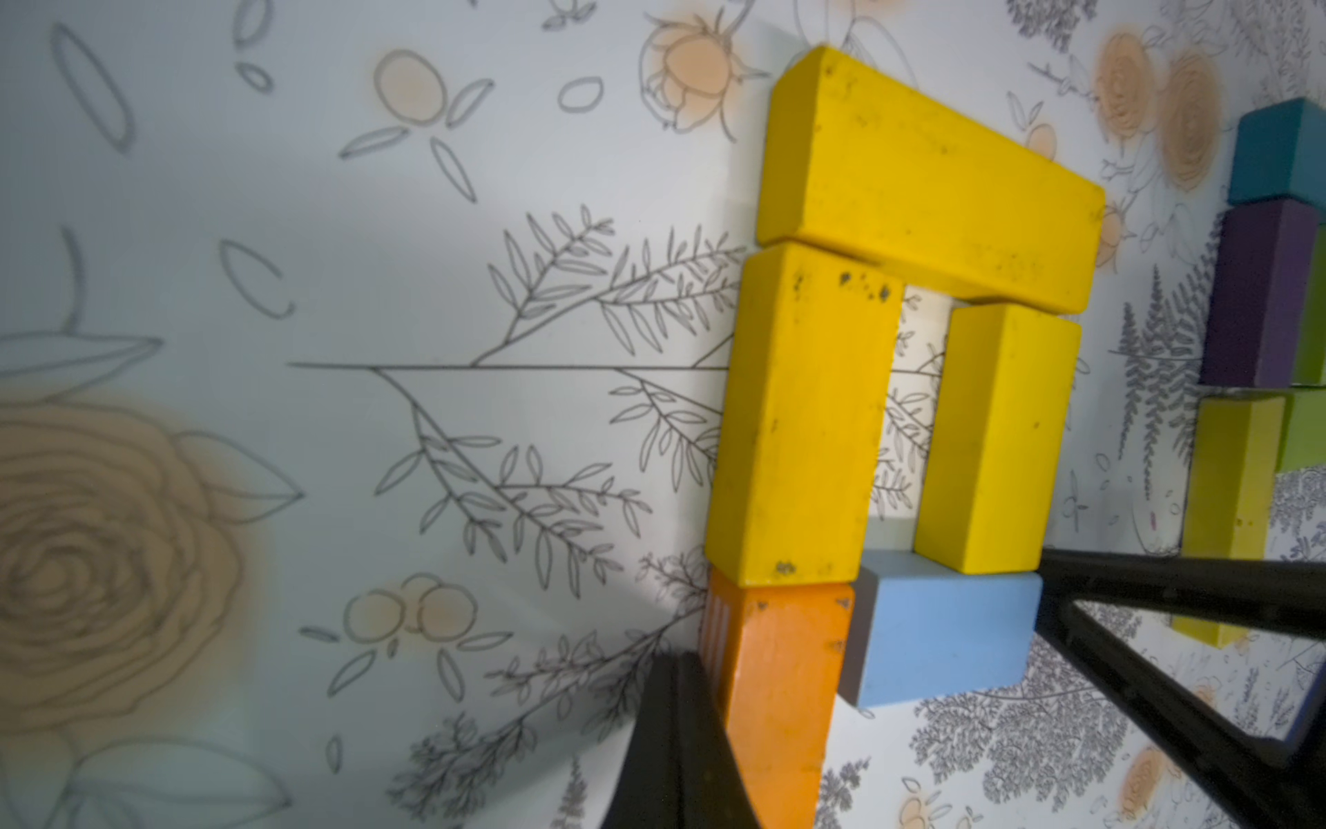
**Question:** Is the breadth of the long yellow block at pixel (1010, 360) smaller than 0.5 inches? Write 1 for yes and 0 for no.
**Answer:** 0

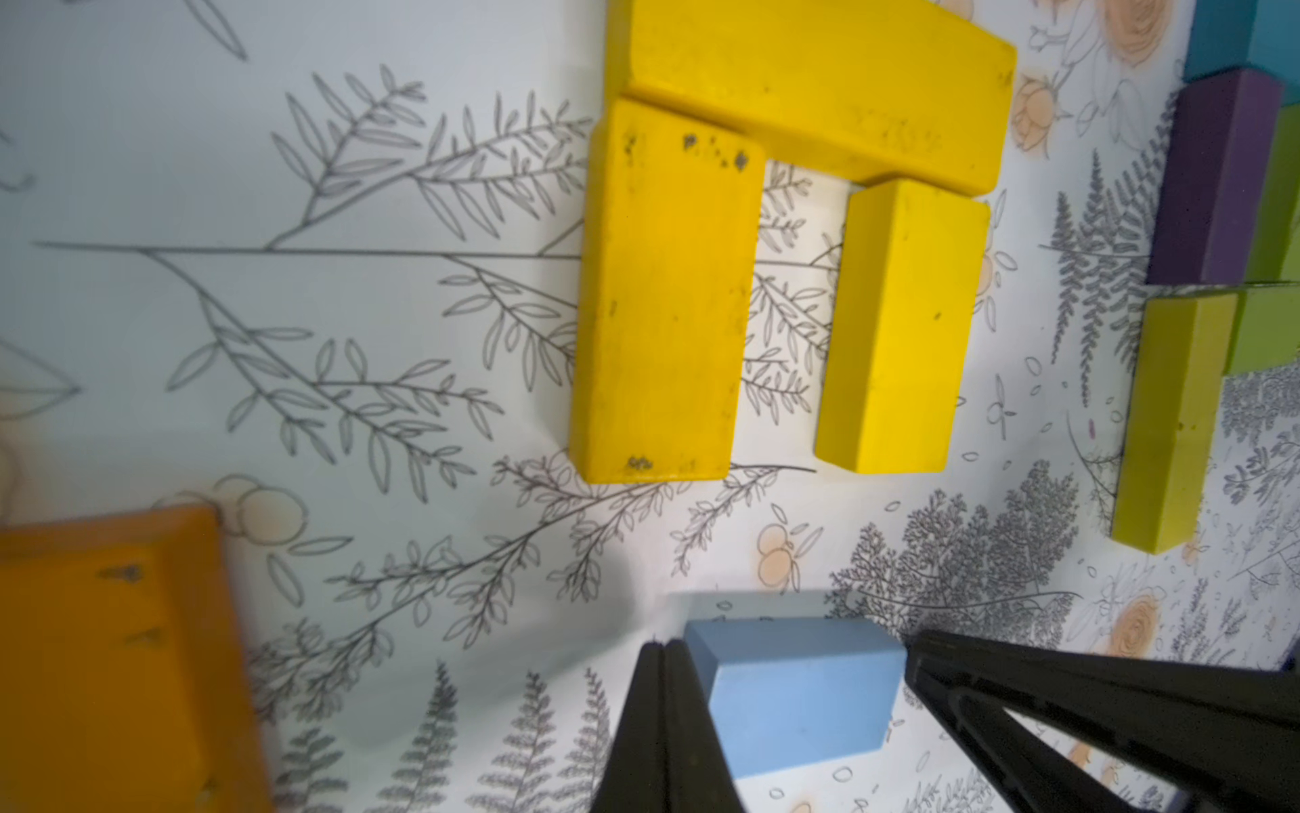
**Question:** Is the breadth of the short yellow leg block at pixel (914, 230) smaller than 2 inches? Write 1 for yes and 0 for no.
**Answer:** 1

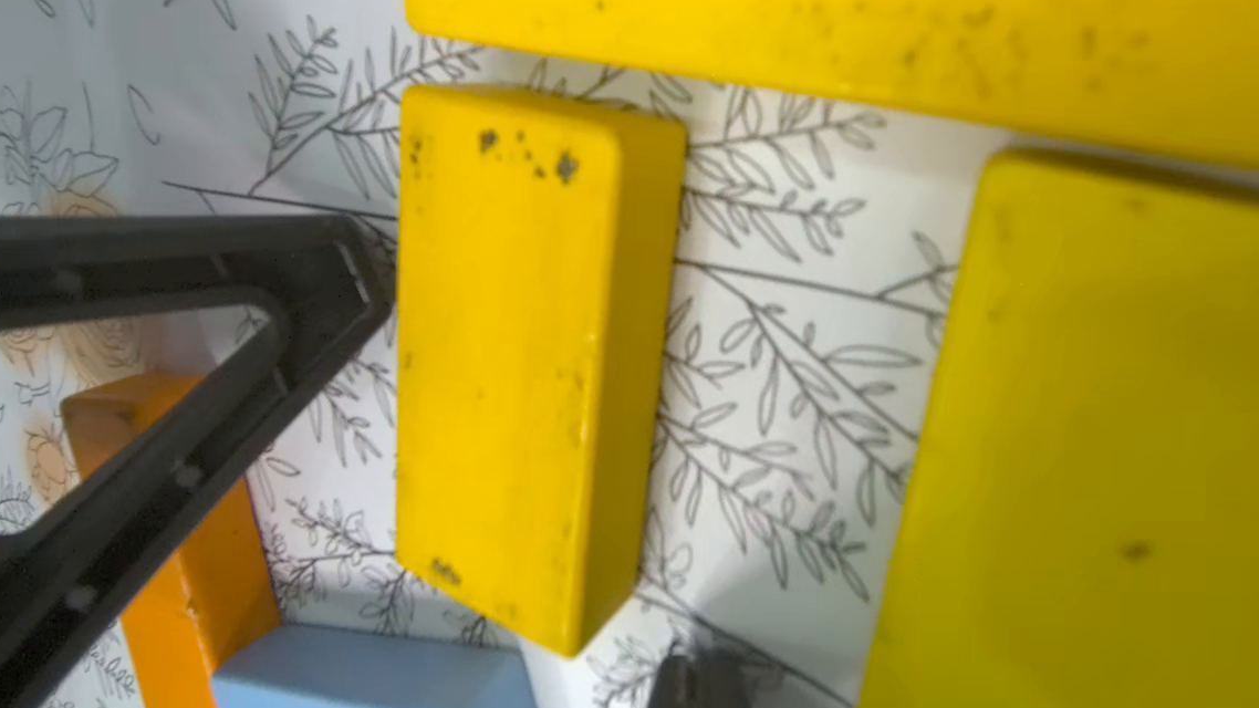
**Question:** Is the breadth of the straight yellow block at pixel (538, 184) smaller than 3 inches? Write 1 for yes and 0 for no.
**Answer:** 1

